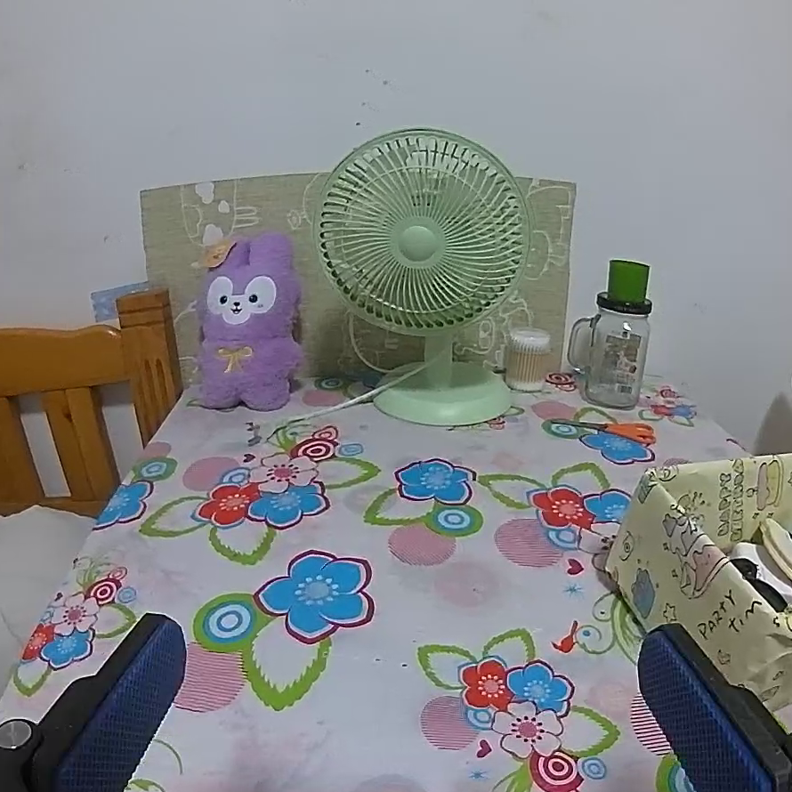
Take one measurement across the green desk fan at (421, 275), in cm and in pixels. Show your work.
True size: about 19.8 cm
Edges: (321, 264), (512, 286)
Size in pixels = sqrt((512 - 321)^2 + (286 - 264)^2) = 192 px
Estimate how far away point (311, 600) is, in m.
0.375
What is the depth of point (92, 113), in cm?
54.2
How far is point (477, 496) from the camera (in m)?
0.494
